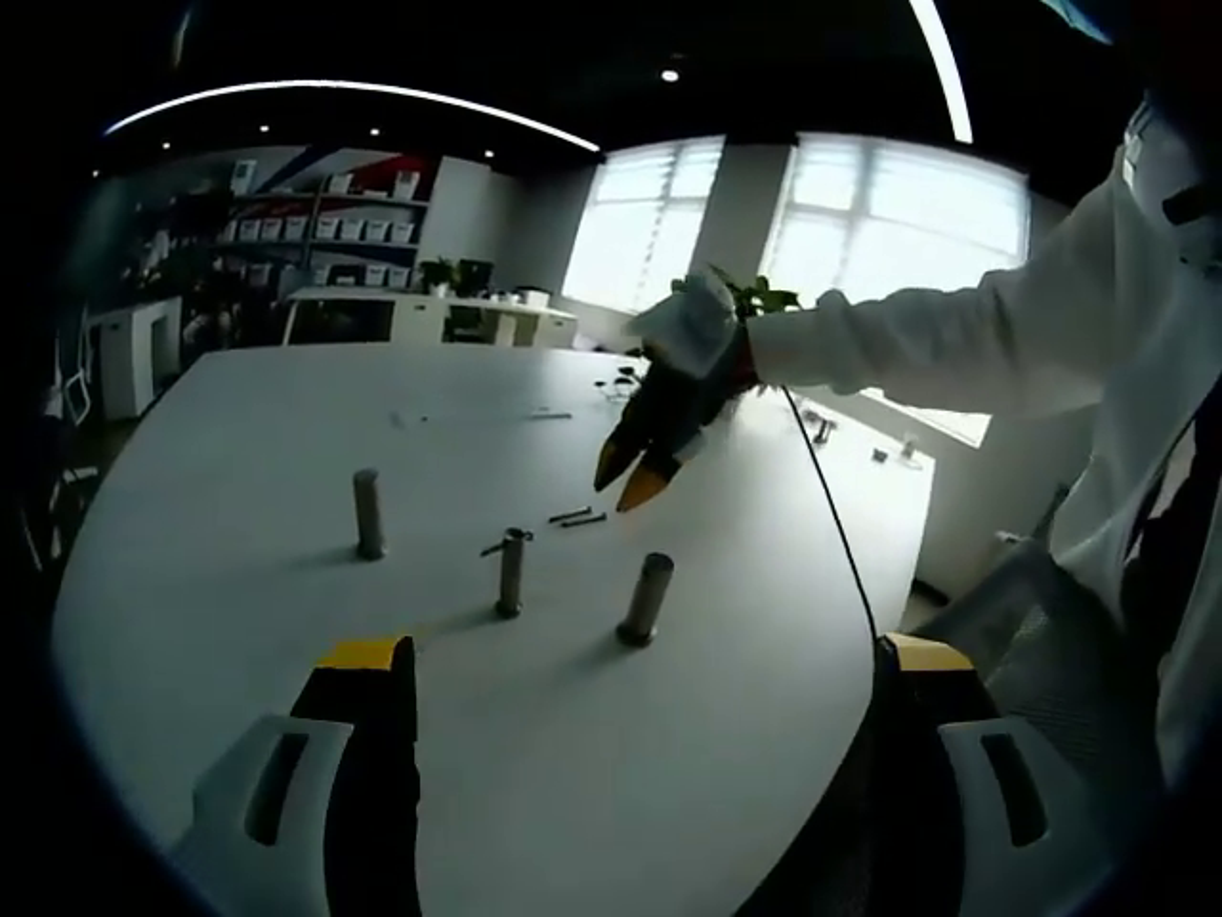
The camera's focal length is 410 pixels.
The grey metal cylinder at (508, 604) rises 2.5 inches from the table.
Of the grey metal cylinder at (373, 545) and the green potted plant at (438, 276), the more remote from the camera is the green potted plant.
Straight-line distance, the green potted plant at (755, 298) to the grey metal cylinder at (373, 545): 37.0 inches.
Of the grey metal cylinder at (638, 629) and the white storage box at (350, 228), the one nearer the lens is the grey metal cylinder.
